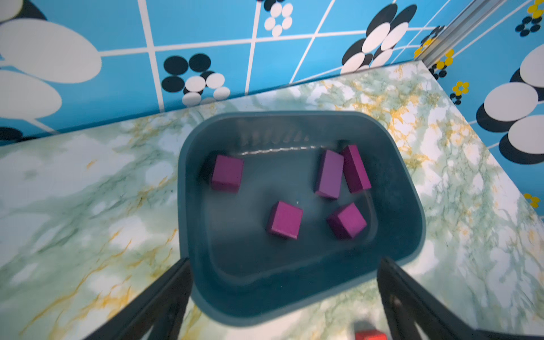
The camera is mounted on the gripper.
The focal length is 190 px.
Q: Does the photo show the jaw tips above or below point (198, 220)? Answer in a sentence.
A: The jaw tips appear below point (198, 220) in the photo.
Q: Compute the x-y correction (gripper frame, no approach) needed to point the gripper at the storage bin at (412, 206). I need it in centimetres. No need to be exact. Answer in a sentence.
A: Move 15 centimetres to the right and 6 centimetres down.
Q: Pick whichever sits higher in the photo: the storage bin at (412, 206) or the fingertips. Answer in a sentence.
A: The storage bin at (412, 206) is higher in the photo.
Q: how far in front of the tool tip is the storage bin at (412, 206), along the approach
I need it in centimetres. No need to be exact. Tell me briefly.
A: Roughly 11 centimetres.
